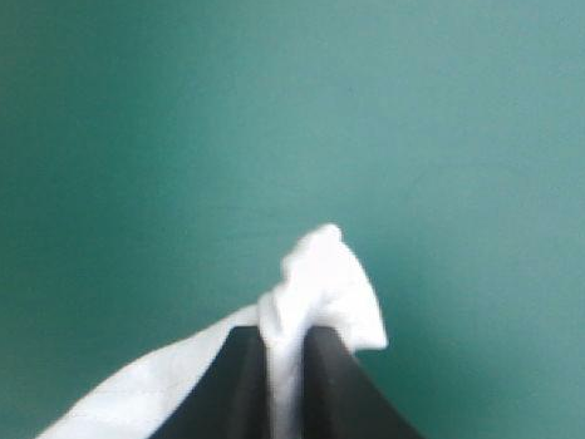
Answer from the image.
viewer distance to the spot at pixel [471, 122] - 19.6 centimeters
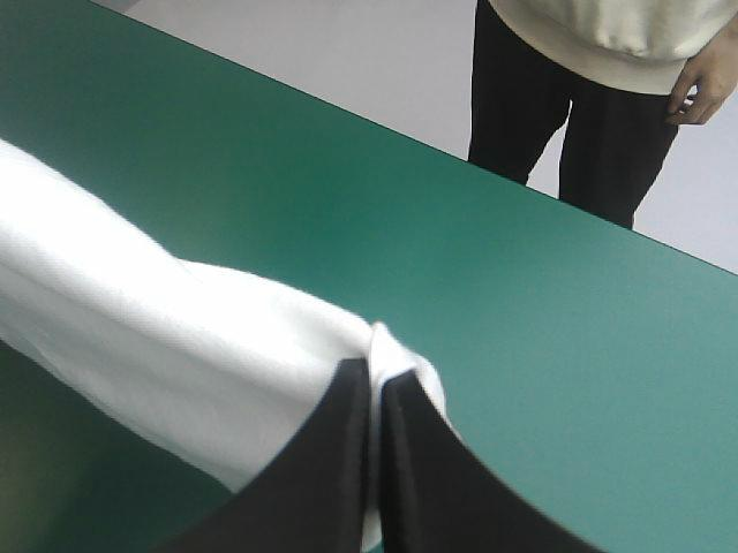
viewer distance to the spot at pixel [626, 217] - 106.4 centimeters
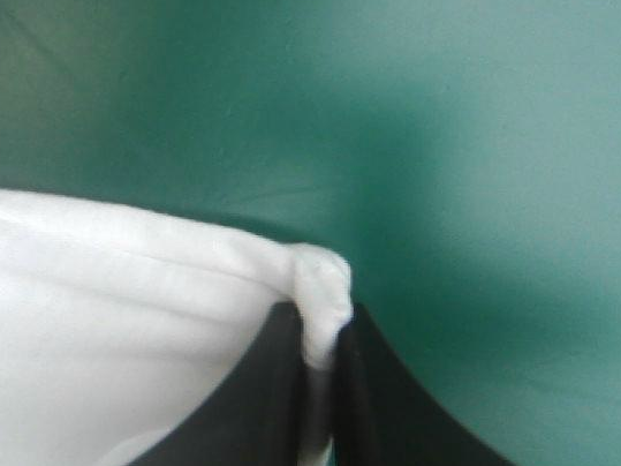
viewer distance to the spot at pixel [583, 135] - 10.9 centimeters
